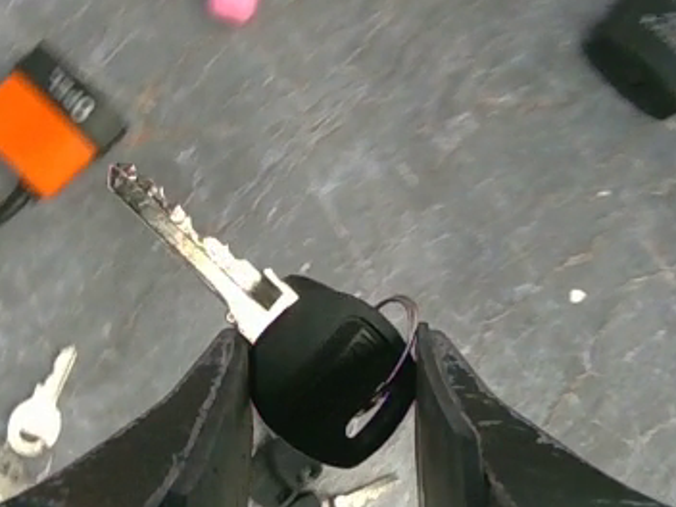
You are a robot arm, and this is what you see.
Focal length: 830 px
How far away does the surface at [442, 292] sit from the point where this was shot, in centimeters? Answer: I'd say 37.7 cm.
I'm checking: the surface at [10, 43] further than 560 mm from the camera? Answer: No
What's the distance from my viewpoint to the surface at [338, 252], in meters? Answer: It's about 0.364 m away.
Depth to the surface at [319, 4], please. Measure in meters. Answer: Close to 0.377 m.
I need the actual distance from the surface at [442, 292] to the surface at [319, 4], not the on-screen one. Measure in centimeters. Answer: Straight line: 14.2 cm.
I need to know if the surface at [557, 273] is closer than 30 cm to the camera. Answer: No
